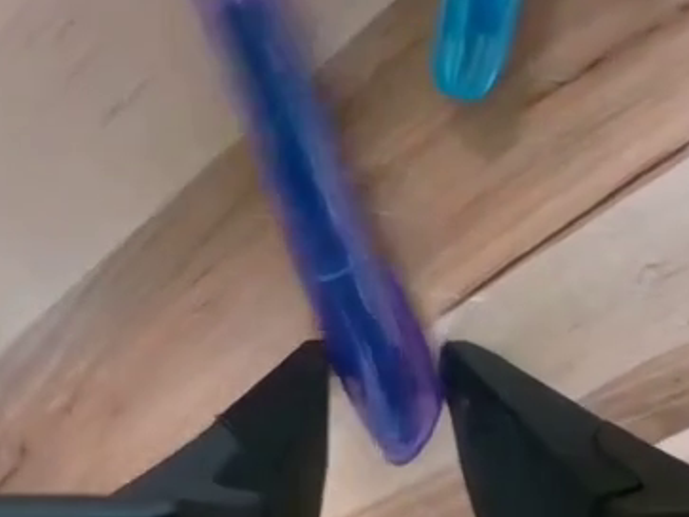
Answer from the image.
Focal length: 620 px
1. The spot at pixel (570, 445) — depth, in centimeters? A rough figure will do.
approx. 7 cm
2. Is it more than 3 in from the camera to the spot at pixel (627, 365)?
yes
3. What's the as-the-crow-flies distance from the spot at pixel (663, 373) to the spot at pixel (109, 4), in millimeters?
approx. 104 mm
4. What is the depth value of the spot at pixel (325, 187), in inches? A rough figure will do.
approx. 3 in
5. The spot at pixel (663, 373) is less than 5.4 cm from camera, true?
no
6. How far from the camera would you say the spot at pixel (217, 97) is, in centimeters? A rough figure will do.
approx. 9 cm
